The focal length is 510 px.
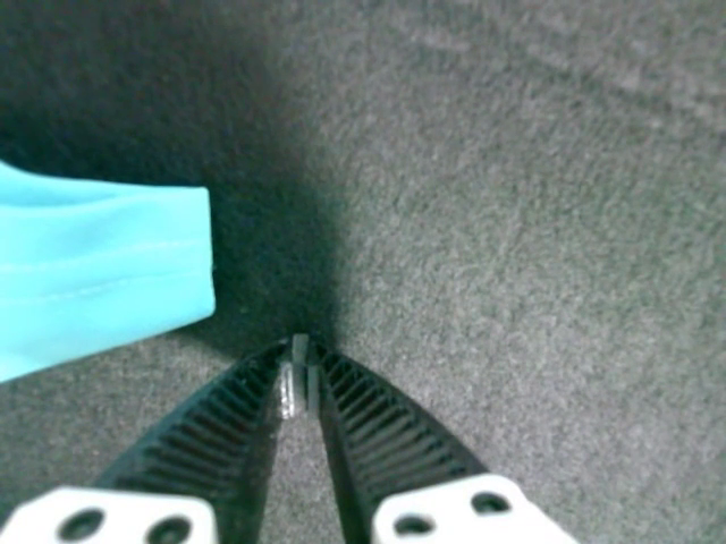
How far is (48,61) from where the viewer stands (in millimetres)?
135

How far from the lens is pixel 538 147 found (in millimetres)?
140

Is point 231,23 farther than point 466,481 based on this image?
Yes

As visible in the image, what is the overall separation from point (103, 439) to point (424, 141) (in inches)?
5.27

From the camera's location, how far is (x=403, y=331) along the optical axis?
0.154m

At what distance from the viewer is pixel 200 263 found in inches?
5.29

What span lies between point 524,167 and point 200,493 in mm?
112

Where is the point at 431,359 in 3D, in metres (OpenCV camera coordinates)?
(0.024, 0.029, 0.156)

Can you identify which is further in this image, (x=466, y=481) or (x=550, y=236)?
(x=550, y=236)

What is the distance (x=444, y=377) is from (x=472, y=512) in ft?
0.277

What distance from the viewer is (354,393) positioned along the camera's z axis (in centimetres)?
10.5

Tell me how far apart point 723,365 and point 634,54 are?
0.311 feet

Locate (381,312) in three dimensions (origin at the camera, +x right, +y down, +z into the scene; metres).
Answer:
(0.009, 0.014, 0.153)

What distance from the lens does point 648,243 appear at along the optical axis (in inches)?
5.72

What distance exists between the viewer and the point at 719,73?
0.435 feet

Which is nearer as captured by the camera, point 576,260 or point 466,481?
point 466,481

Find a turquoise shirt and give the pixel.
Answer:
(91, 278)

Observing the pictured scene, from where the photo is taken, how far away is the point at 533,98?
13.6 cm
